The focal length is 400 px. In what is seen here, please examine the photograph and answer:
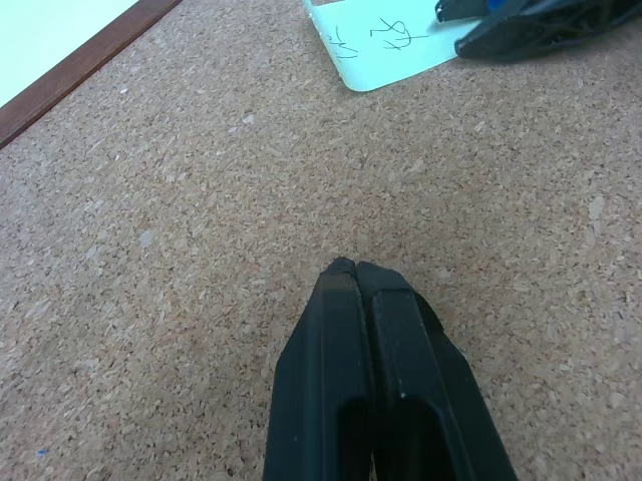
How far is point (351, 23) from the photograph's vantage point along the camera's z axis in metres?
0.158

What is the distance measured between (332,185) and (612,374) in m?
0.085

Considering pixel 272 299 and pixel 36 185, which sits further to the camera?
pixel 36 185

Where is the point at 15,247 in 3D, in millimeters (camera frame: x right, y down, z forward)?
(-98, 1, 125)

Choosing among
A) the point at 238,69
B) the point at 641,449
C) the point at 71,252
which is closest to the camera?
the point at 641,449

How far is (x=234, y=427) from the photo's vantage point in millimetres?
92

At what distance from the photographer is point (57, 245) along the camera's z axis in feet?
0.406

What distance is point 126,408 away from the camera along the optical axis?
0.318 feet

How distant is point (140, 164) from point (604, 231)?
14.3 cm

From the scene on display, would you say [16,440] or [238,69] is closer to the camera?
[16,440]

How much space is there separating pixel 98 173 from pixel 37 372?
67 millimetres

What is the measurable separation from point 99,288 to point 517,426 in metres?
0.114

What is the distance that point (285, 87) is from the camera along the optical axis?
0.476ft

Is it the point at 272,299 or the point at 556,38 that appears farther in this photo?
the point at 556,38

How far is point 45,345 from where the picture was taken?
108 millimetres

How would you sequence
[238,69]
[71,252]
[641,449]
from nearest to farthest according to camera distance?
[641,449] < [71,252] < [238,69]

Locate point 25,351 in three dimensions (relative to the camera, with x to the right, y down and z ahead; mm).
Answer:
(-81, 30, 108)

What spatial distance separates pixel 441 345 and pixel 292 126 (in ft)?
0.301

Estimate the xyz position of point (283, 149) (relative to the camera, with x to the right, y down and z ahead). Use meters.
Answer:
(-0.012, -0.031, 0.131)

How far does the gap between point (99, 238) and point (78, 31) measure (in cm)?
12.0

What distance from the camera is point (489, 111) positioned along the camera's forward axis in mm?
128

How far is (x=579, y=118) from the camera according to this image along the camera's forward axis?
0.400 ft

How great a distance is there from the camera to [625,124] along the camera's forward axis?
4.67 inches
